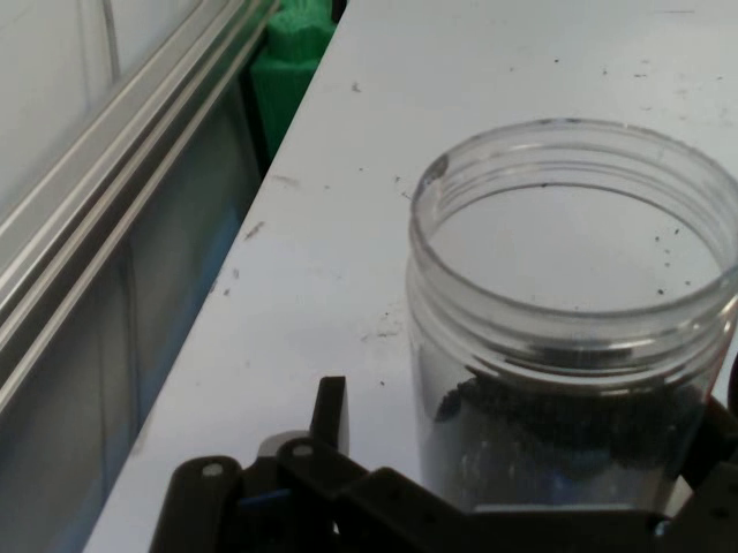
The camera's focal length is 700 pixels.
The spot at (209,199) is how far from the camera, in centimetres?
~86.4 centimetres
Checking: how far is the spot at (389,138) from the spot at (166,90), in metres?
~0.227 metres
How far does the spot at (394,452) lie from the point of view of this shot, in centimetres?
~30.6 centimetres
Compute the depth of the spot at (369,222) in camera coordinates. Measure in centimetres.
~42.7 centimetres
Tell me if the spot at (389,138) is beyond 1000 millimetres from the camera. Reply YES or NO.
NO
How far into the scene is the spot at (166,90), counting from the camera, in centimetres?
~60.4 centimetres
